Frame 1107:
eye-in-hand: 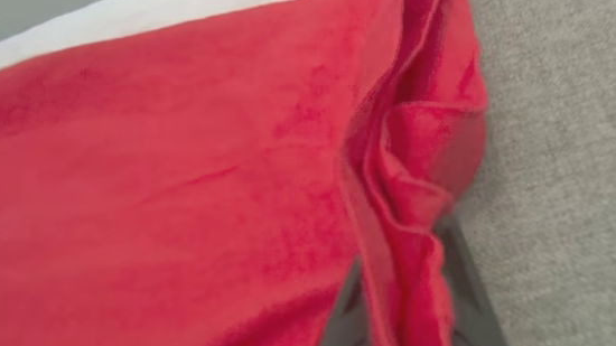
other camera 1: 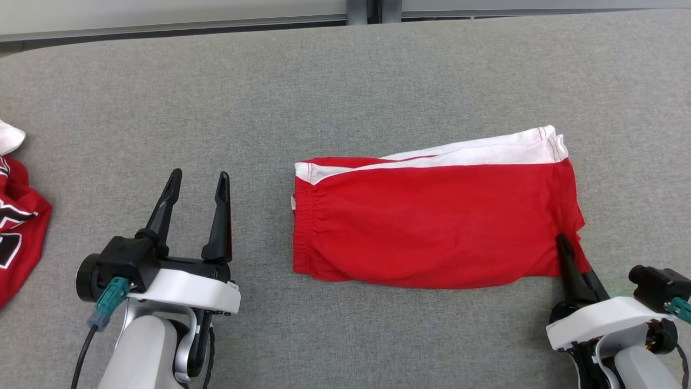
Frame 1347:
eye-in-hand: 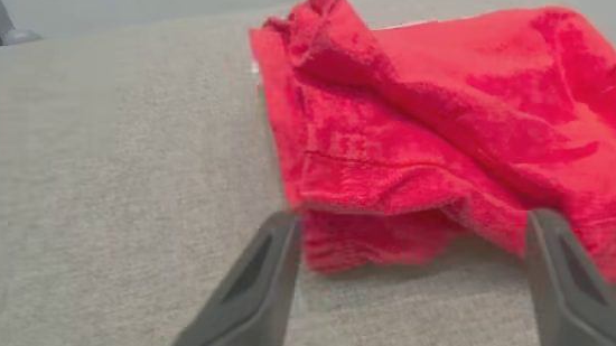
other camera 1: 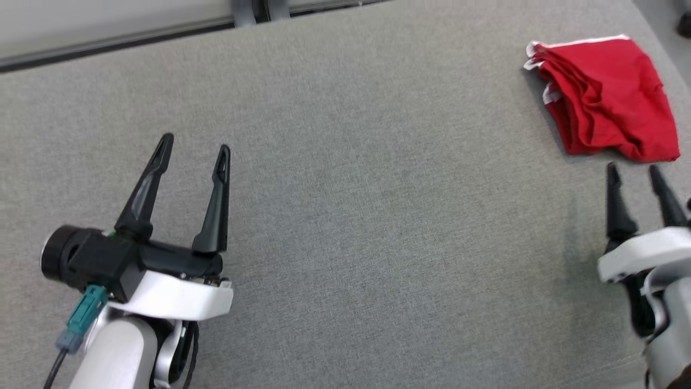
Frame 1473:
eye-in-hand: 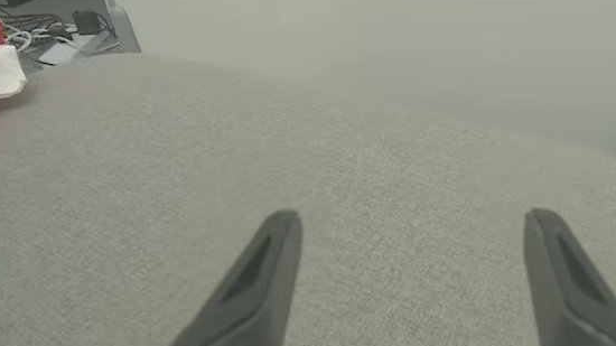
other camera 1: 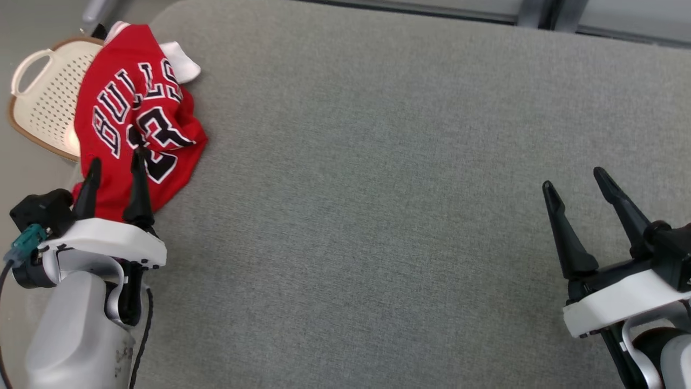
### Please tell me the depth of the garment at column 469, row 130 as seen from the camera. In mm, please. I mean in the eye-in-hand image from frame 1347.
158 mm

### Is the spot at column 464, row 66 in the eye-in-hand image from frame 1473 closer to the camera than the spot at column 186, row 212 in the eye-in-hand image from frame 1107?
No

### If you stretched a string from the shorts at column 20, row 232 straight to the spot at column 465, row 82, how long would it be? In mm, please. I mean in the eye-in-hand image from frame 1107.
107 mm

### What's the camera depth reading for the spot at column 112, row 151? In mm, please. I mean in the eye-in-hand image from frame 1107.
147 mm

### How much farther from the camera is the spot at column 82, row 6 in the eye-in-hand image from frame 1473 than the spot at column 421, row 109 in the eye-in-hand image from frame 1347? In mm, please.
1967 mm

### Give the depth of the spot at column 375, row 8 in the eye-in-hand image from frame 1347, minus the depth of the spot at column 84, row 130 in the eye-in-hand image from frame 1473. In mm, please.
-80 mm

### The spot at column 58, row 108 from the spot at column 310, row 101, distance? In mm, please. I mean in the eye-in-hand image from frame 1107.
78 mm

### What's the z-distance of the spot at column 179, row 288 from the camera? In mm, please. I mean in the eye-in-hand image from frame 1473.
272 mm

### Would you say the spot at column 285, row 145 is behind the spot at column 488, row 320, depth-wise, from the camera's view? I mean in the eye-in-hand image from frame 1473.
Yes

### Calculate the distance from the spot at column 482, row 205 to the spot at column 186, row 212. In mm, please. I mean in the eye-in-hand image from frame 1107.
62 mm

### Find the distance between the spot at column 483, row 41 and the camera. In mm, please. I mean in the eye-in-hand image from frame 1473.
667 mm

